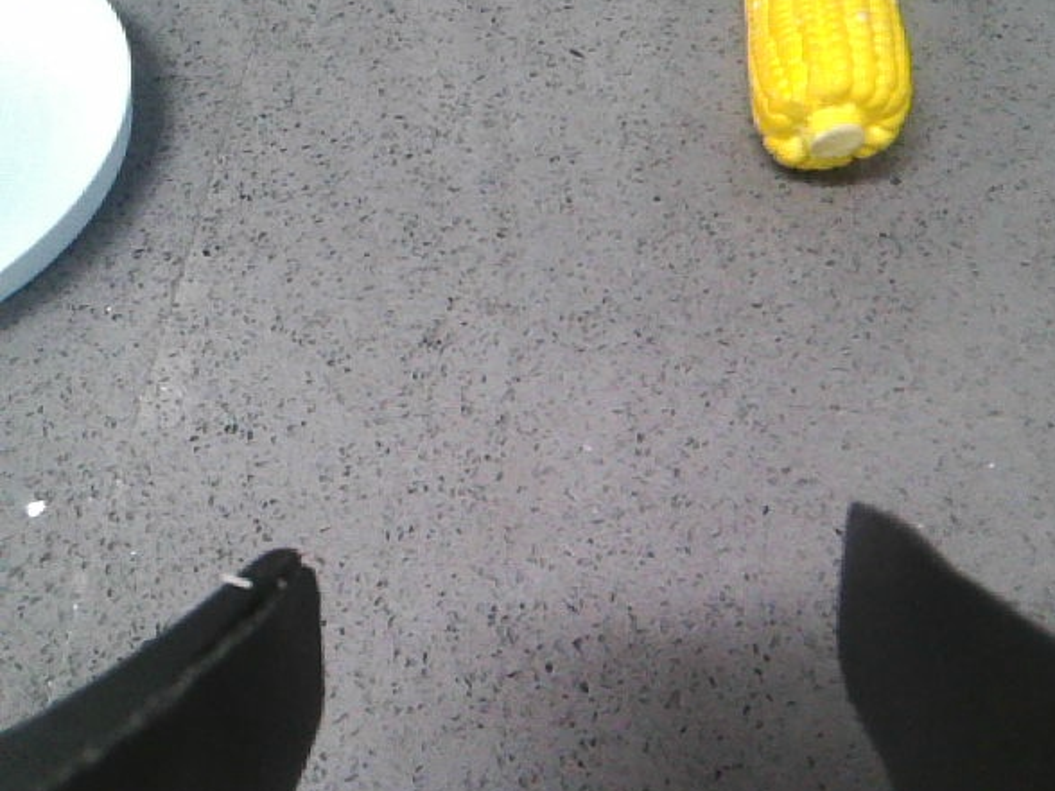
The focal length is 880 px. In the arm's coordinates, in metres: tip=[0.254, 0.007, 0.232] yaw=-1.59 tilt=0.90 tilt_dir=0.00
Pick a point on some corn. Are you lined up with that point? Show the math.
Corn: at (831, 85)
Going straight down, the gripper lands at: (601, 744)
Gap right in the picture ≈ 0.076 m
Gap up in the picture ≈ 0.180 m
Picture right, in the arm's axes = (cos(yaw), sin(yaw)) = (cos(-1.59), sin(-1.59)) = (-0.019, -1.000)
Picture up, in the arm's axes = (-sin(yaw), cos(yaw)) = (1.000, -0.019)
Move = gap right * picture right + gap up * picture up = 0.076 * (-0.019, -1.000) + 0.180 * (1.000, -0.019) = (0.179, -0.079) m
Goal = tip + move = (0.254, 0.007) + (0.179, -0.079) = (0.433, -0.072) m
Distance to move = sqrt(0.179^2 + (-0.079)^2) = 0.196 m
Lined up (within 0.02 m)? 0.196 >= 0.02, so no
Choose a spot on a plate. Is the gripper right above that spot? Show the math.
Plate: at (65, 58)
Going straight down, the gripper lands at: (601, 744)
Gap right in the picture ≈ -0.191 m
Gap up in the picture ≈ 0.233 m
Picture right, in the arm's axes = (cos(yaw), sin(yaw)) = (cos(-1.59), sin(-1.59)) = (-0.019, -1.000)
Picture up, in the arm's axes = (-sin(yaw), cos(yaw)) = (1.000, -0.019)
Move = gap right * picture right + gap up * picture up = -0.191 * (-0.019, -1.000) + 0.233 * (1.000, -0.019) = (0.237, 0.187) m
Goal = tip + move = (0.254, 0.007) + (0.237, 0.187) = (0.491, 0.194) m
Distance to move = sqrt(0.237^2 + 0.187^2) = 0.302 m
Lined up (within 0.02 m)? 0.302 >= 0.02, so no
